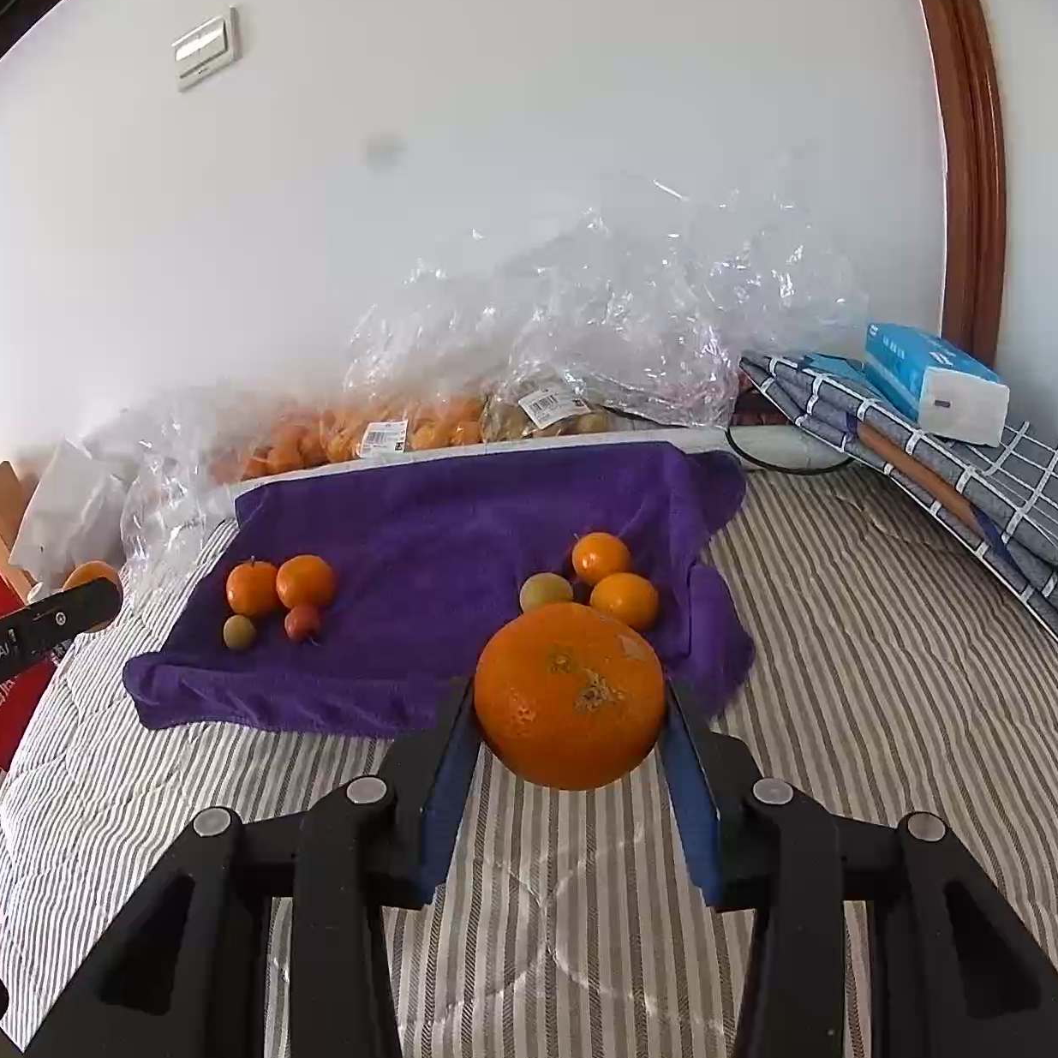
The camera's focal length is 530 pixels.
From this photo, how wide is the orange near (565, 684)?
Around 4.0 cm
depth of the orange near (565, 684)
Around 10.2 cm
